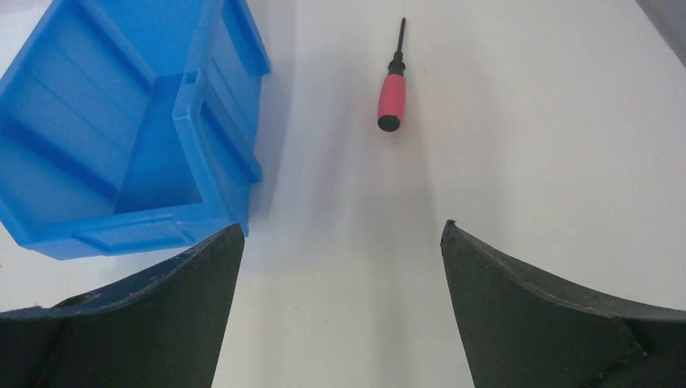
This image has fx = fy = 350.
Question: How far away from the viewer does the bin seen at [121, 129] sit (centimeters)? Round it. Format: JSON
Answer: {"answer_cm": 31}

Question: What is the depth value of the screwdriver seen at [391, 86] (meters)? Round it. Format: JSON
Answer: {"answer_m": 0.29}

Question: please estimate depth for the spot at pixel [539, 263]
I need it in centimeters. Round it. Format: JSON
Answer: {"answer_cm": 22}

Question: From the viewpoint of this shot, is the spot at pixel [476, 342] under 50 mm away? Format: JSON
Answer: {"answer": false}

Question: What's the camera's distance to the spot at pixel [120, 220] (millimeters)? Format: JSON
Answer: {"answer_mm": 218}

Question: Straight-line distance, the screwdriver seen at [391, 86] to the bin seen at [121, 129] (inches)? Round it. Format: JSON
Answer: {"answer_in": 10}

